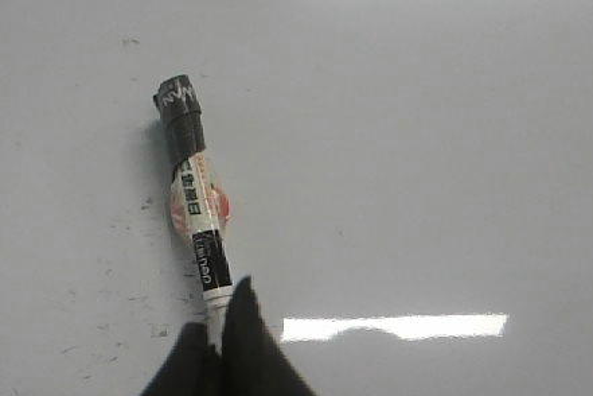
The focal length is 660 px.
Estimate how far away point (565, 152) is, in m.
0.34
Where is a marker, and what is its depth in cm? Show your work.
Location: (201, 204)
Edge pixels: (173, 216), (227, 208)
Size in the image = sqrt((227 - 173)**2 + (216 - 208)**2) = 55 px
Physical size ~ 2.8 cm
Distance from the camera = focal length * physical size / size in the image = 660 * 2.8 / 55 = 33.6 cm
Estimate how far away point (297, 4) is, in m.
0.37
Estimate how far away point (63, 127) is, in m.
0.35
